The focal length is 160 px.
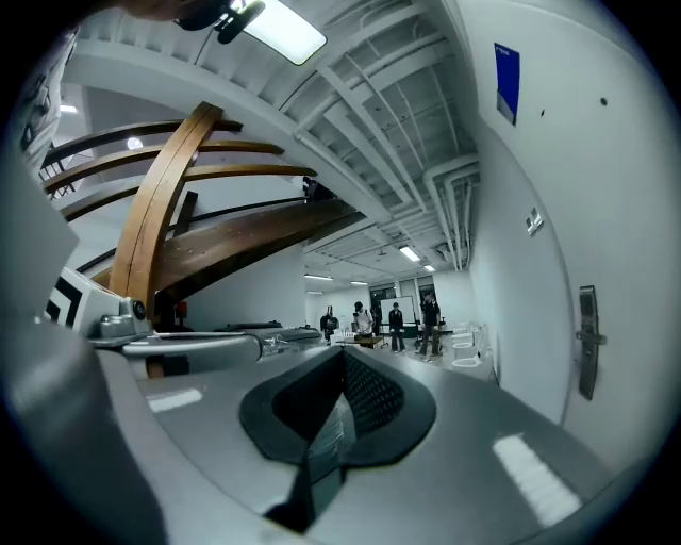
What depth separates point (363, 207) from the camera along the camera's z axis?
177.2 centimetres

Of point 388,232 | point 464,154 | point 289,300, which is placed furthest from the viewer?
point 388,232

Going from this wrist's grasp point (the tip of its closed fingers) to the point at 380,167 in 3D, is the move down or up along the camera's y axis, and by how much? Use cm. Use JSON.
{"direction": "up", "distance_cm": 89.3}

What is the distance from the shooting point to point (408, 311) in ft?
15.094

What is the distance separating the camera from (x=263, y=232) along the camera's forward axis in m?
0.857

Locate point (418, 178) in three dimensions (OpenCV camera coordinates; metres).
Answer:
(0.857, -1.034, 1.581)

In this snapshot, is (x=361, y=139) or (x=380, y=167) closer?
(x=361, y=139)

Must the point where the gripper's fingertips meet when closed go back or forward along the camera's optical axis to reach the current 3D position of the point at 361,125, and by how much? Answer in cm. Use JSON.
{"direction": "forward", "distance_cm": 76.9}

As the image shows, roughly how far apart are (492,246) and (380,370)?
84.12 inches

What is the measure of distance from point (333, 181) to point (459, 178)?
1.201 meters

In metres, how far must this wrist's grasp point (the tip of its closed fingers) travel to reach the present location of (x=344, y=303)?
4.779

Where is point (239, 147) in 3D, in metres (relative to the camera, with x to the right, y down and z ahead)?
(-0.610, -0.721, 0.714)

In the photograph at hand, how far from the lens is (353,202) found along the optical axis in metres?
1.683

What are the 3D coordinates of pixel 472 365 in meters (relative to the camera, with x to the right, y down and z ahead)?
(1.879, 1.397, 1.735)

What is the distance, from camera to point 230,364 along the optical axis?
9.1 cm

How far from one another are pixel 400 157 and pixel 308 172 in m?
0.909

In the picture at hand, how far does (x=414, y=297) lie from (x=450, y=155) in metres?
4.033

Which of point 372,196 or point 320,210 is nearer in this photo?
point 320,210

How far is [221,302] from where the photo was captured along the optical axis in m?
1.433

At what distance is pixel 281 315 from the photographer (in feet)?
6.728

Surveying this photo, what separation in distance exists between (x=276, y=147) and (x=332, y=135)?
49.2cm

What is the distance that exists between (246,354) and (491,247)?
2.250 meters

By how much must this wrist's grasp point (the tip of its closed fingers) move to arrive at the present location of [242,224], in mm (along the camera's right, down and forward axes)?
(-537, -297, 657)

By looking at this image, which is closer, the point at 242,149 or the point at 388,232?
the point at 242,149

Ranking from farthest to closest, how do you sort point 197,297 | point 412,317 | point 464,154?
point 412,317
point 197,297
point 464,154

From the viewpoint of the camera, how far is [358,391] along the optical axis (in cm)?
8.6

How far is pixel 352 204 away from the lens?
5.653 ft
